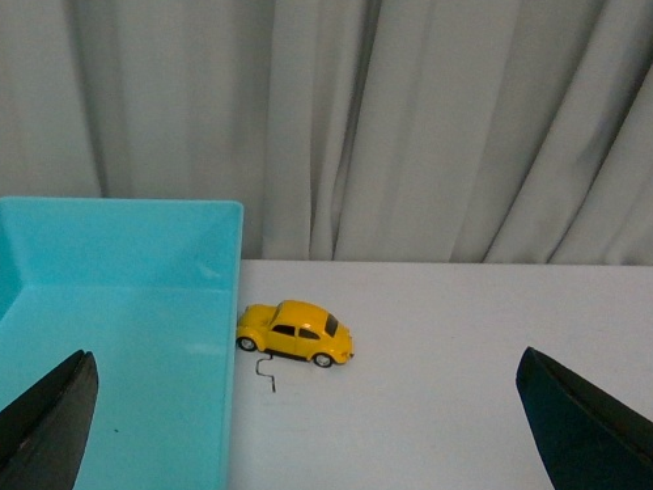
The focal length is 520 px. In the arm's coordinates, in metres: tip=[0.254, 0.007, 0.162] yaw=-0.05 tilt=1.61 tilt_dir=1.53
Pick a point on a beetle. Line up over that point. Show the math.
Beetle: at (296, 332)
Where the gripper would land: below the picture
Error right in the picture: about 0.037 m
Error up in the picture: about 0.290 m
Picture right, in the arm's axes = (cos(yaw), sin(yaw)) = (cos(-0.05), sin(-0.05)) = (0.999, -0.050)
Picture up, in the arm's axes = (-sin(yaw), cos(yaw)) = (0.050, 0.999)
Move = error right * picture right + error up * picture up = 0.037 * (0.999, -0.050) + 0.290 * (0.050, 0.999) = (0.051, 0.288) m
Target = tip + move = (0.254, 0.007) + (0.051, 0.288) = (0.305, 0.295) m
Length of the move = sqrt(0.051^2 + 0.288^2) = 0.292 m
Already lined up (within 0.02 m)? 0.292 >= 0.02, so no
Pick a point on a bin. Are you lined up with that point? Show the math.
Bin: at (109, 205)
Where the gripper would land: below the picture
Error right in the picture: about -0.144 m
Error up in the picture: about 0.387 m
Picture right, in the arm's axes = (cos(yaw), sin(yaw)) = (cos(-0.05), sin(-0.05)) = (0.999, -0.050)
Picture up, in the arm's axes = (-sin(yaw), cos(yaw)) = (0.050, 0.999)
Move = error right * picture right + error up * picture up = -0.144 * (0.999, -0.050) + 0.387 * (0.050, 0.999) = (-0.125, 0.394) m
Target = tip + move = (0.254, 0.007) + (-0.125, 0.394) = (0.129, 0.401) m
Length of the move = sqrt((-0.125)^2 + 0.394^2) = 0.413 m
Lined up (within 0.02 m)? 0.413 >= 0.02, so no
